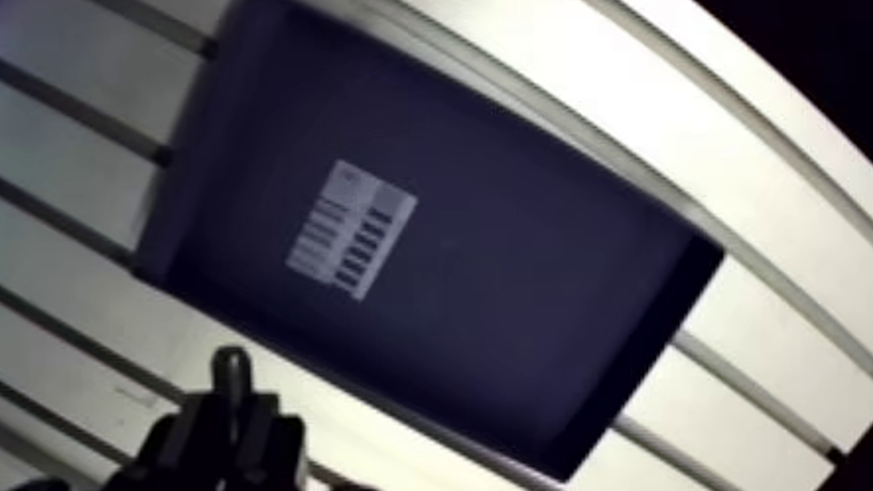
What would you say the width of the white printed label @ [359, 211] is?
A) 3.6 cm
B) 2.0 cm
A

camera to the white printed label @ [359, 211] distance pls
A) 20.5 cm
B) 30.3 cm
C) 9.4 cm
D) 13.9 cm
B

